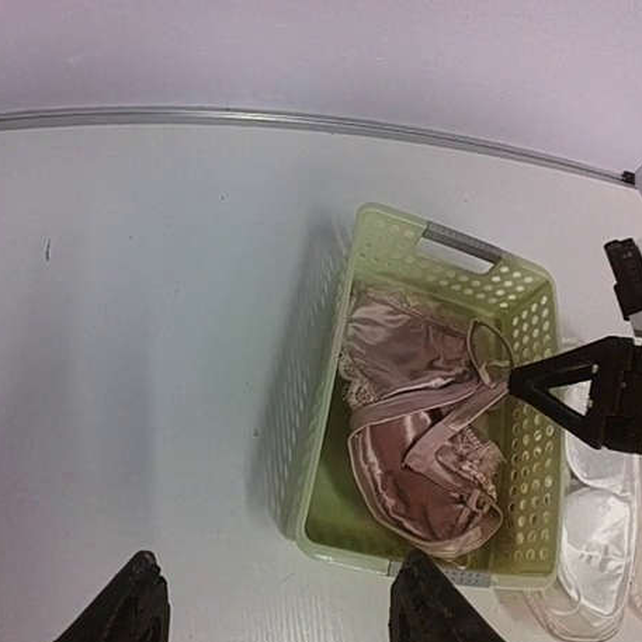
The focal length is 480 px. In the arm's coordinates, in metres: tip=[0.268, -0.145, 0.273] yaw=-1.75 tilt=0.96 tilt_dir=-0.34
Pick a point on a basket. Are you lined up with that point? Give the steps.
Basket: at (333, 527)
Where the gripper would land if lowered straight down: (203, 570)
Error right in the picture ≈ 0.098 m
Error up in the picture ≈ 0.036 m
Picture right, in the arm's axes = (cos(yaw), sin(yaw)) = (cos(-1.75), sin(-1.75)) = (-0.178, -0.984)
Picture up, in the arm's axes = (-sin(yaw), cos(yaw)) = (0.984, -0.178)
Move = error right × picture right + error up × picture up = 0.098 × (-0.178, -0.984) + 0.036 × (0.984, -0.178) = (0.018, -0.103) m
Target = tip + move = (0.268, -0.145) + (0.018, -0.103) = (0.286, -0.248) m
Length of the move = √(0.018² + (-0.103)²) = 0.105 m
Lined up (within 0.02 m)? 0.105 ≥ 0.02, so no
